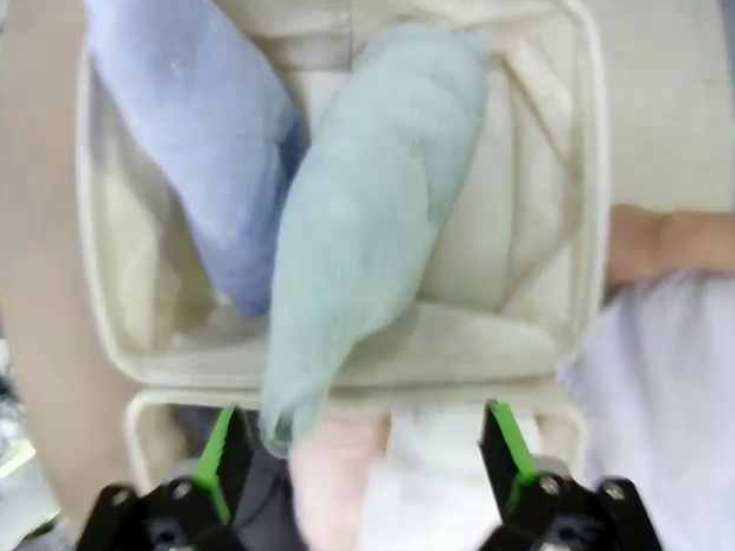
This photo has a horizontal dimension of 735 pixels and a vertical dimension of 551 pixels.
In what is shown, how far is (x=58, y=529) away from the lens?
58.8 cm

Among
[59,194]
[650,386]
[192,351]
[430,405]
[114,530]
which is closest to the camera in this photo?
[114,530]

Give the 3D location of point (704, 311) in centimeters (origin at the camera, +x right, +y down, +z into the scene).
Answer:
(27.7, 2.7, 27.5)

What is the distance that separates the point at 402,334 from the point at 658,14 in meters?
1.551

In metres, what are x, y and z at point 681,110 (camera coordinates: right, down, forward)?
(1.045, -0.561, 1.090)

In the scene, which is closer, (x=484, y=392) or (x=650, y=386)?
(x=484, y=392)

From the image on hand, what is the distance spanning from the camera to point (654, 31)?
104.2cm

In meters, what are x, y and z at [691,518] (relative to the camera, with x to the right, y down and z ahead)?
(0.217, 0.160, 0.193)

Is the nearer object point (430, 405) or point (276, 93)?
point (430, 405)

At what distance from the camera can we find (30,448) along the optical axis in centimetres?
55.2

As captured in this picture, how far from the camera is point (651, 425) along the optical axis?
0.273 meters

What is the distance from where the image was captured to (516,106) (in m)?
0.289

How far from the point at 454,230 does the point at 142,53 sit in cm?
24.2

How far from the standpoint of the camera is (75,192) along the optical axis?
1.100ft

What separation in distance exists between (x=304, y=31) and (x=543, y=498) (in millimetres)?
276

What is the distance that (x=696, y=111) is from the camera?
3.564 feet

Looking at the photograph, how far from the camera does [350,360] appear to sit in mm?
228

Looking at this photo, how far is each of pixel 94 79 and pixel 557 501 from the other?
273 millimetres

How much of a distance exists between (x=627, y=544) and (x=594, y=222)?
19.0 cm

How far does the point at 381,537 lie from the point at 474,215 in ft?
0.770

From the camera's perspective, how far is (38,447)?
0.402 m

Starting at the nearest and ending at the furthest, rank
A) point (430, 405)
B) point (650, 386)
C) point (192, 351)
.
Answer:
point (430, 405)
point (192, 351)
point (650, 386)

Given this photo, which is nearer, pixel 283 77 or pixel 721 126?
pixel 283 77
